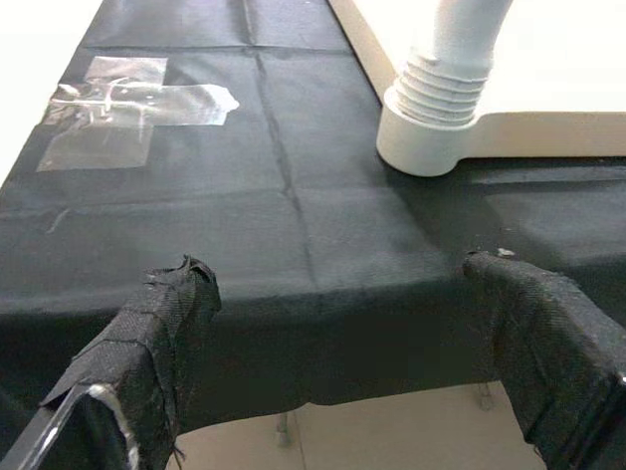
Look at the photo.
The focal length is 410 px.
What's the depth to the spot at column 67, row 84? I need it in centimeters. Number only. 32.7
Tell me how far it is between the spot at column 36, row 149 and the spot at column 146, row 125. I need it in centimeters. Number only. 7.1
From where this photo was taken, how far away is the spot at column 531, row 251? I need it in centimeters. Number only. 23.3
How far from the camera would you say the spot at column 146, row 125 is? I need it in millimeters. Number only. 294
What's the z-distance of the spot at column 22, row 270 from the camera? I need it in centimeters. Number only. 20.2
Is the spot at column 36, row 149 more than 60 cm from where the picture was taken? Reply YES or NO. NO
